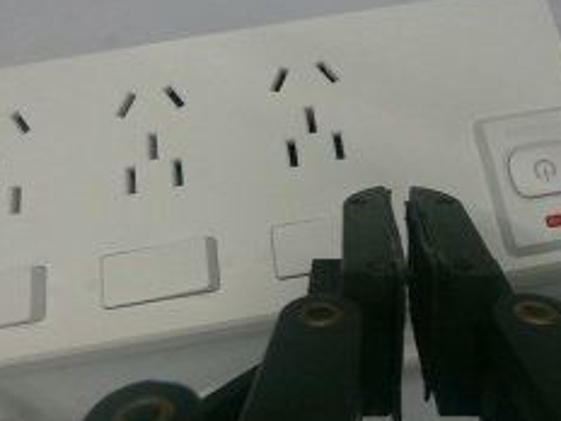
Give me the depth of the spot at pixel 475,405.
About 7.4 cm.

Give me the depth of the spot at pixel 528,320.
About 6.6 cm.

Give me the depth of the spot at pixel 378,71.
About 14.7 cm.

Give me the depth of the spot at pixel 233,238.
About 13.8 cm.

